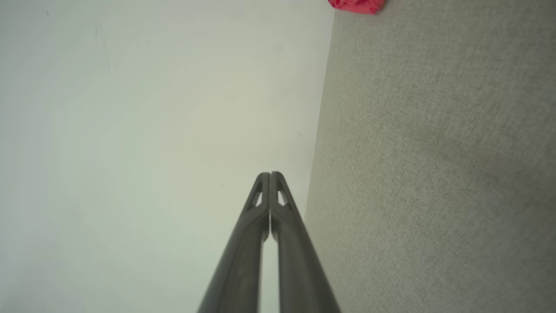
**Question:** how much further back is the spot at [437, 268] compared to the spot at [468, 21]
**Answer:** 2.6 cm

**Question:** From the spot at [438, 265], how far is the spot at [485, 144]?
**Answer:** 9.2 cm

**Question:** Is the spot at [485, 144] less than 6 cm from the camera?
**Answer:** No

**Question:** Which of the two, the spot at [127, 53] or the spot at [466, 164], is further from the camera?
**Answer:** The spot at [127, 53]

